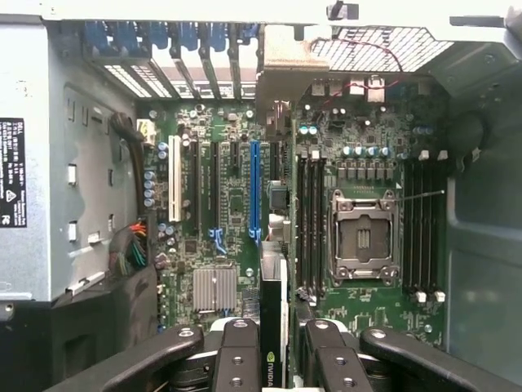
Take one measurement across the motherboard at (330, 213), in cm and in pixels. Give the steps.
Actual size ≈ 30.6 cm
Edge pixels: (157, 213), (444, 213)
Apparent size = 444 - 157 = 287 px
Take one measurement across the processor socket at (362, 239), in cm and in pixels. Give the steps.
Actual size ≈ 8.3 cm
Edge pixels: (362, 199), (362, 278)
Apparent size = 278 - 199 = 79 px
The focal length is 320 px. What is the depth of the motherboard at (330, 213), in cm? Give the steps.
Depth = focal length · actual size / apparent size = 320 · 30.6 / 287 = 34.1 cm
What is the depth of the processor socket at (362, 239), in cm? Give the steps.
Depth = focal length · actual size / apparent size = 320 · 8.3 / 79 = 33.6 cm
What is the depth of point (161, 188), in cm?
33.4
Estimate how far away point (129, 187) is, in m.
0.313
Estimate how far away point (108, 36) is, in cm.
21.7
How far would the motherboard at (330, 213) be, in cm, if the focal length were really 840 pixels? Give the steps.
Depth = focal length · actual size / apparent size = 840 · 30.6 / 287 = 89.6 cm
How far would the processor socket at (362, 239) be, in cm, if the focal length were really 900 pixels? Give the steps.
Depth = focal length · actual size / apparent size = 900 · 8.3 / 79 = 94.6 cm
